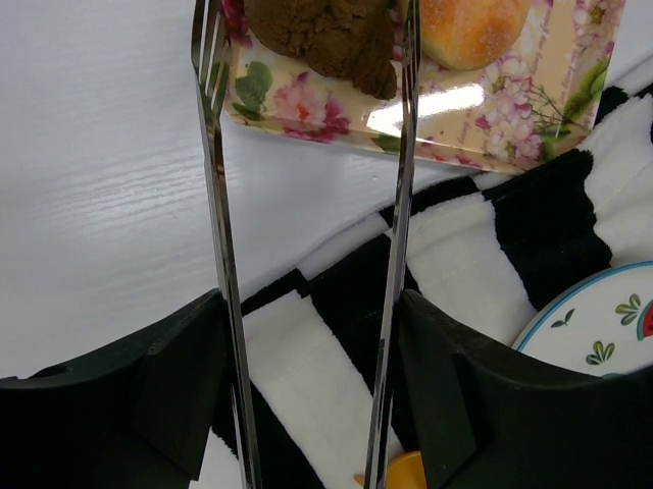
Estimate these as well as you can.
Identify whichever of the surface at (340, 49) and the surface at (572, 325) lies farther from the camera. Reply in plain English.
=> The surface at (572, 325) is further.
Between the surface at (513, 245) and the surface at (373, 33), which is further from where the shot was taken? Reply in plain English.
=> Looks like the surface at (513, 245).
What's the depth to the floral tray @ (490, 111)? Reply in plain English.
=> 23.0 centimetres, roughly.
